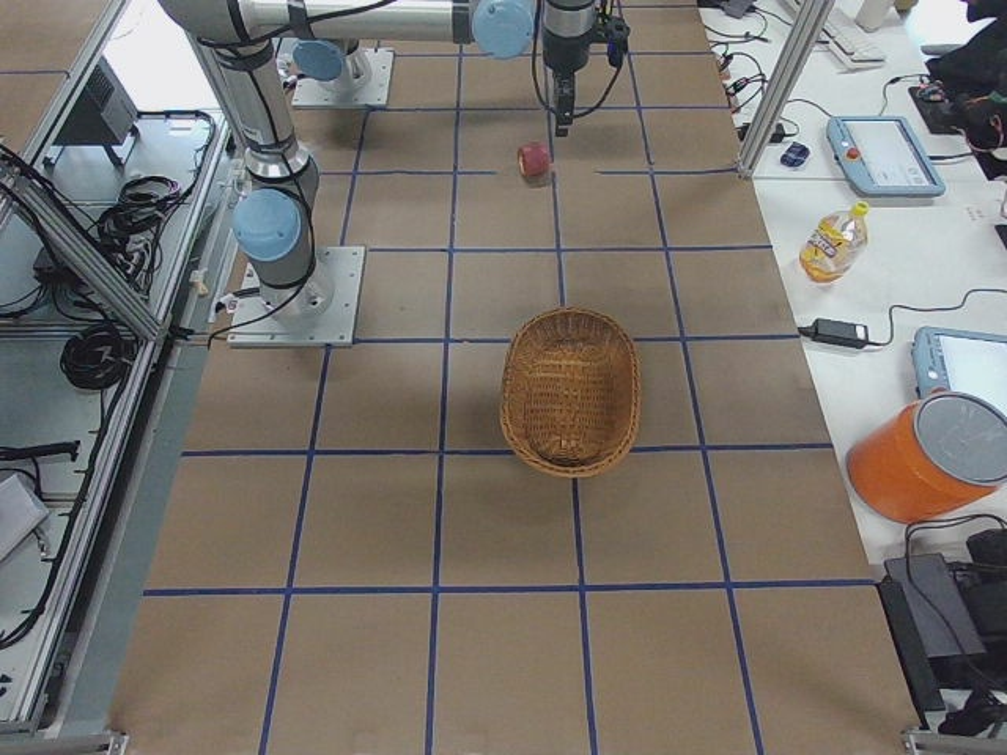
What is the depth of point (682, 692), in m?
0.869
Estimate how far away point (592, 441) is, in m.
1.054
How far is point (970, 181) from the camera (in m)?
1.503
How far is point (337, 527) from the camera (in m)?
0.997
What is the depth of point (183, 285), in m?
2.142
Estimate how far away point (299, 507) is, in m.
1.013
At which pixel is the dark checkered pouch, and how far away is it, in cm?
(795, 154), 152.2 cm
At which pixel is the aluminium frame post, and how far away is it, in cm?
(801, 32), 110.4 cm
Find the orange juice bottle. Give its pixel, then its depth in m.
(836, 239), 1.244 m
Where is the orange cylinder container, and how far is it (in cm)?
(927, 456), 91.8 cm
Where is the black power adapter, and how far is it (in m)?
(853, 335), 1.255 m
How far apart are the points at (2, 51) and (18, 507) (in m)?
1.273
